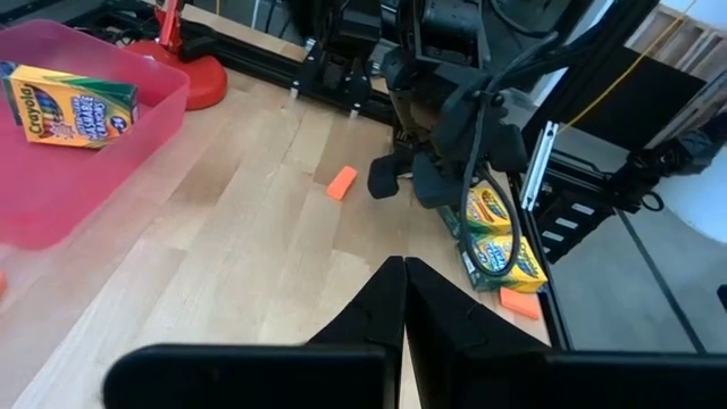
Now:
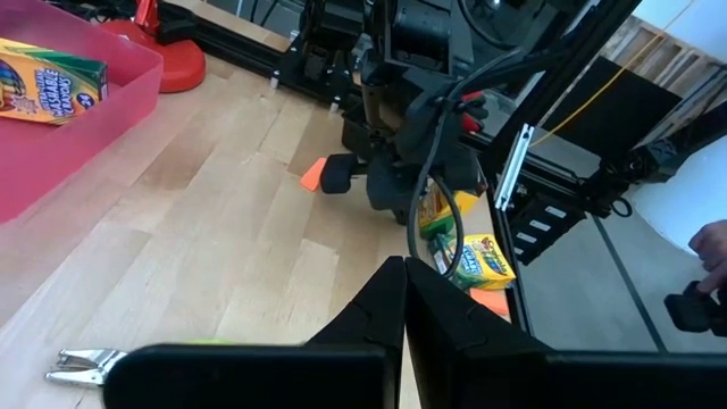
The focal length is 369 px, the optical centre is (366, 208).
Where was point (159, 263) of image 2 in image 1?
[196, 279]
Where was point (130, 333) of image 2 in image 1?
hidden
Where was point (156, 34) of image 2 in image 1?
[178, 52]
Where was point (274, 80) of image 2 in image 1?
[293, 90]
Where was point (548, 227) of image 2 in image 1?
[575, 225]
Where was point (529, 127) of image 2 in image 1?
[553, 124]
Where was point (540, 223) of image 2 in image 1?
[566, 220]
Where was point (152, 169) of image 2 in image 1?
[183, 187]
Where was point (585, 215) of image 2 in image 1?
[613, 211]
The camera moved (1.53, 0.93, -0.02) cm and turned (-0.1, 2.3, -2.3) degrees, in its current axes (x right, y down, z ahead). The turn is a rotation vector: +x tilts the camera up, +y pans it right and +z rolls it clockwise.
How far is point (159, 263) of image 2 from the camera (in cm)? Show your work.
Same point in image 1: (196, 279)
Lens distortion: small
Corrected for the turn = (196, 279) rotated by (0.1, -2.3, 2.3) degrees = (175, 272)
Disparity in x = 175 - 159 = 16 px
Pixels from centre = 175 - 366 = -191 px
Depth = (focal length * move right - pixels from centre * move ahead) / disparity = (369 * 1.53 - (-191) * (-0.02)) / 16 = (564.57 - 3.82) / 16 = 560.75 / 16 = 35.0 cm
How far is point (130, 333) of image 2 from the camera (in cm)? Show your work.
Same point in image 1: hidden, so can't triangulate
Depth by eye ≈ 29.4 cm
